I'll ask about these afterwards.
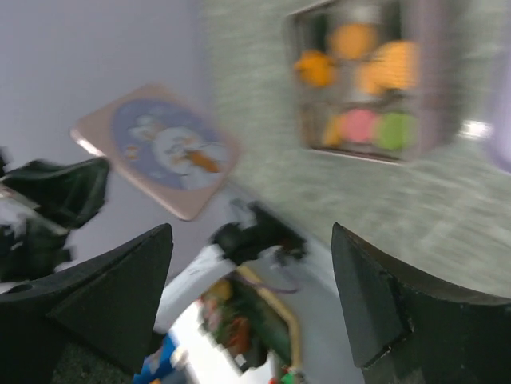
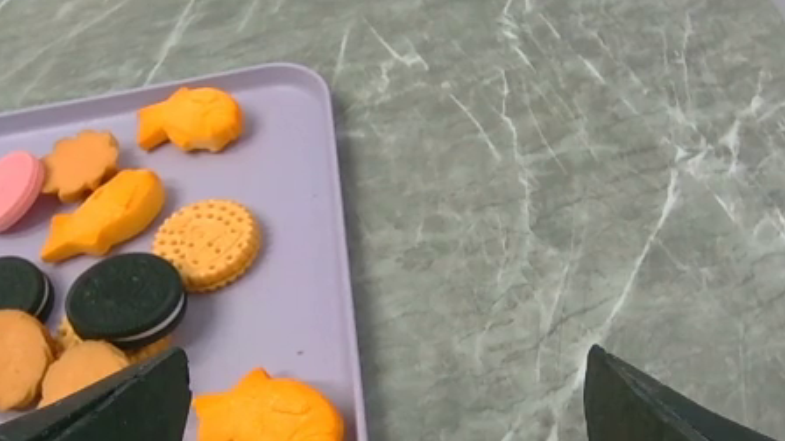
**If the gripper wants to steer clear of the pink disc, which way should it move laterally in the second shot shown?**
Right.

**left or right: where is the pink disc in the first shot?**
Right.

